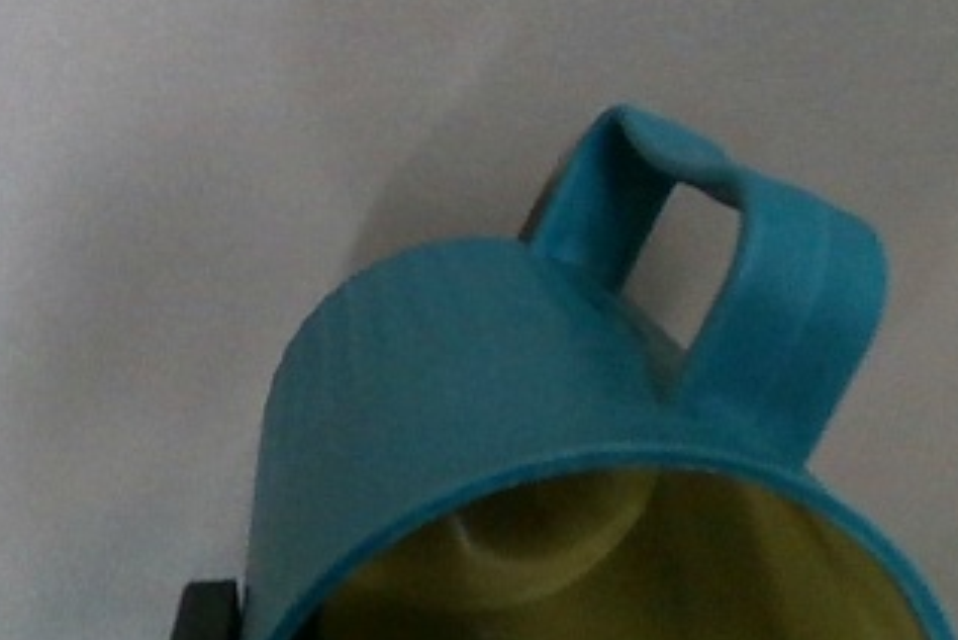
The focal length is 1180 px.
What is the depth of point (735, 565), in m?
0.183
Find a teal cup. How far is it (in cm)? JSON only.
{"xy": [544, 520], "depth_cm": 21.7}
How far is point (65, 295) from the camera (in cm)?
23.0
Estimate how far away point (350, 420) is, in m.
0.144
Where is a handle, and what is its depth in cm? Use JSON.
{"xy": [786, 332], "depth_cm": 12.4}
